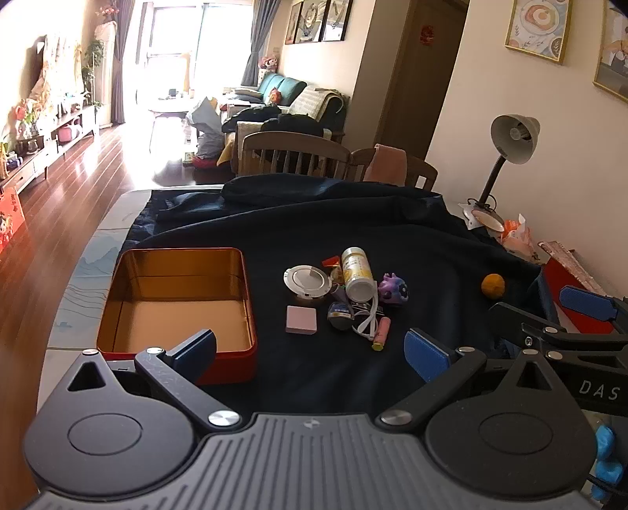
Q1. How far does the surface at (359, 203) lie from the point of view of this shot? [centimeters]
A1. It's roughly 63.8 centimeters from the lens.

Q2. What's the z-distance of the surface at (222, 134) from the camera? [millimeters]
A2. 2327 millimeters or so.

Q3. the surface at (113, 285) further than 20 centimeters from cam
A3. Yes

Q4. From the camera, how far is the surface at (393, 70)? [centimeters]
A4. About 193.4 centimeters from the camera.

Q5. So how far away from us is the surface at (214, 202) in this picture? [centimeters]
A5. Roughly 63.4 centimeters.

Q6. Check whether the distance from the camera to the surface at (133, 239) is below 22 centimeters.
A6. No

